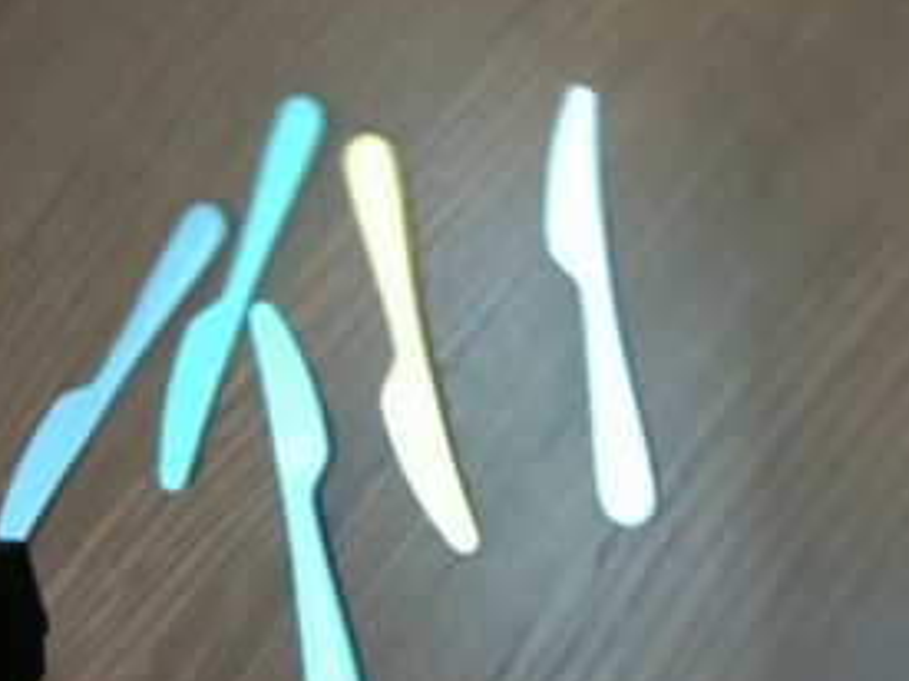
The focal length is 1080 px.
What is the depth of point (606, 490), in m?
0.415
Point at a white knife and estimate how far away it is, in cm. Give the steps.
Pixel: (580, 246)
Edges: (561, 102), (626, 523)
Span in the image = sqrt((626 - 561)**2 + (523 - 102)**2) = 426 px
True span ~ 17.0 cm
Depth = focal length * true span / span in the image = 1080 * 17.0 / 426 = 43.1 cm
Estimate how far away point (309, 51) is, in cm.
47.0
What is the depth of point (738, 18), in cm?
43.9
